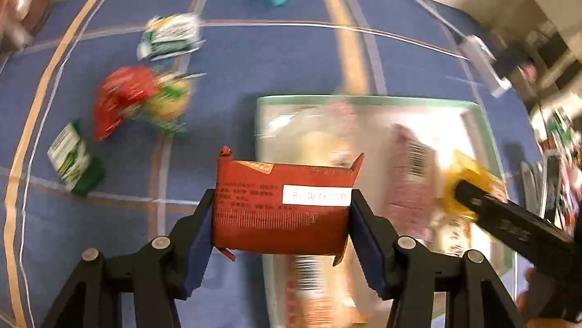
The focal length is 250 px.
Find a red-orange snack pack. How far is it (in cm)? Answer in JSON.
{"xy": [269, 207], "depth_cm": 9.6}
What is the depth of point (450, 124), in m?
0.278
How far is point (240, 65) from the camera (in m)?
0.275
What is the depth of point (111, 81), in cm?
20.6
